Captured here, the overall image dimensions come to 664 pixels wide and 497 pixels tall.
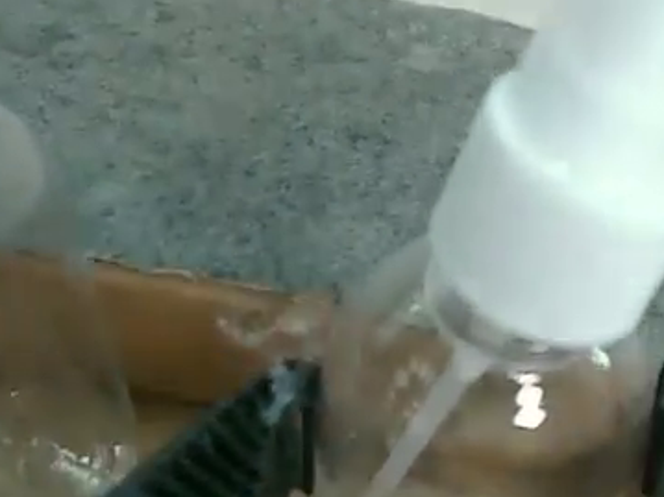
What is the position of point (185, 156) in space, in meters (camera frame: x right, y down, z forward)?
(-0.041, -0.026, 0.240)

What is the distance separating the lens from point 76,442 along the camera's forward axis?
0.593ft

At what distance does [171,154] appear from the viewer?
0.240m

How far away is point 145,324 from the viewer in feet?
0.566

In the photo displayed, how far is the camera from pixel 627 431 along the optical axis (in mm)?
106

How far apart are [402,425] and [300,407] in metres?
0.014

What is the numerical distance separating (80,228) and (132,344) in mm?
58

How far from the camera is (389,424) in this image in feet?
0.343

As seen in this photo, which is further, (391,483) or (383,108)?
(383,108)

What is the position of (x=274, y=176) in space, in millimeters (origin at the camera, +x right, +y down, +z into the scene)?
(-16, -20, 236)

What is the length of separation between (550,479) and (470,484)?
1.0 centimetres

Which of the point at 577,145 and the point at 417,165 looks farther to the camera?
the point at 417,165

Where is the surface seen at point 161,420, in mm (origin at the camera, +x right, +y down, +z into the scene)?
(-36, 37, 186)

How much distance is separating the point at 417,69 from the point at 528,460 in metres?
0.183

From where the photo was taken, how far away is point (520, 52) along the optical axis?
27.3 cm

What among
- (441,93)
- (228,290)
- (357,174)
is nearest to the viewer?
(228,290)

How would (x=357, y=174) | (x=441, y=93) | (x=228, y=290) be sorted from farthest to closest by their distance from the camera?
(x=441, y=93), (x=357, y=174), (x=228, y=290)

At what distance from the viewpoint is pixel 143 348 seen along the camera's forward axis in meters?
0.178

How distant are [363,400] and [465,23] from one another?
0.204 meters

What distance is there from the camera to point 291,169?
0.238 metres

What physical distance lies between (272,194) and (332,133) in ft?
0.096

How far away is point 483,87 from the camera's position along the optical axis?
0.262m
